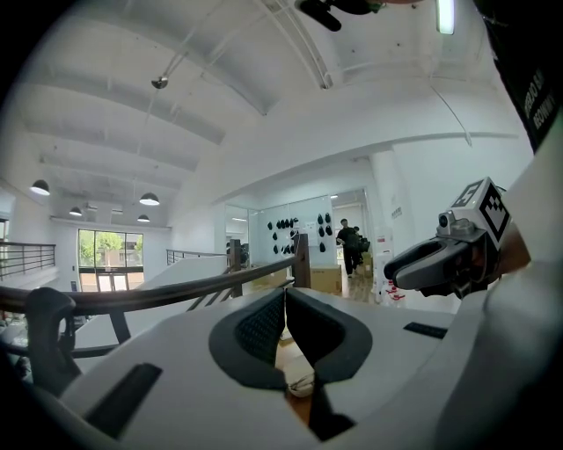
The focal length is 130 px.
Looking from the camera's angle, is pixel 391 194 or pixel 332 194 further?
pixel 332 194

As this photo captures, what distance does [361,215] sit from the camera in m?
4.954

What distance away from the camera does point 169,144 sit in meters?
2.414

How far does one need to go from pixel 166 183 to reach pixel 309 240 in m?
5.146

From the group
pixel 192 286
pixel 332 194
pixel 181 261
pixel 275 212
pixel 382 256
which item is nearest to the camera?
pixel 192 286

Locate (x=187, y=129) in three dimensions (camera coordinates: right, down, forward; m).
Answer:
(-2.030, -2.040, 2.130)

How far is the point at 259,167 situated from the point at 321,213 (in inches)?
81.88

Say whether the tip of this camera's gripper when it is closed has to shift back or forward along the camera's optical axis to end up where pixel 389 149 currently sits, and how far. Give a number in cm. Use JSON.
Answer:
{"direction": "forward", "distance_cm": 108.1}

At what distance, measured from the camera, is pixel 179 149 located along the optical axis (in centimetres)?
270.4

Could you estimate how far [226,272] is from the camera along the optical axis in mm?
2184

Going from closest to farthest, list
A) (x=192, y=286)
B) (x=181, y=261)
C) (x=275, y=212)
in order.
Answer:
(x=192, y=286)
(x=181, y=261)
(x=275, y=212)

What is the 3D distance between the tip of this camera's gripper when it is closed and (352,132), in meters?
1.818

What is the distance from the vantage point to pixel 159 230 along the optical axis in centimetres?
459.6

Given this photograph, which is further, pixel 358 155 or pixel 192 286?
pixel 358 155

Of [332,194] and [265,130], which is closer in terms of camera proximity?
[265,130]

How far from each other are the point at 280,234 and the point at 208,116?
11.557ft

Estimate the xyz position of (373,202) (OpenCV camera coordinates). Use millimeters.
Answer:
(2125, -511, 2738)

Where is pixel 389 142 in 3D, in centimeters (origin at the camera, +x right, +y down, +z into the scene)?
(115.5, -88.6, 107.2)

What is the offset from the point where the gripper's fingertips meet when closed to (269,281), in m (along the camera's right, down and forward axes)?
(-0.373, 1.580, 3.479)

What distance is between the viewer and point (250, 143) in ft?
7.223

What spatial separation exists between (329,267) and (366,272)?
143.4 cm

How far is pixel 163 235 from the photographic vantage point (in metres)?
4.717

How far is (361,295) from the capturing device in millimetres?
2208

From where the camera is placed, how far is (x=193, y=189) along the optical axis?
3.435 metres

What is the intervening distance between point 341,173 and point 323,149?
2049 millimetres

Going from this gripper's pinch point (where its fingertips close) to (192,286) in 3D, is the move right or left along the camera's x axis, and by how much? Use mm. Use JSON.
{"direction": "left", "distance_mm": 423}

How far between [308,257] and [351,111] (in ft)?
6.474
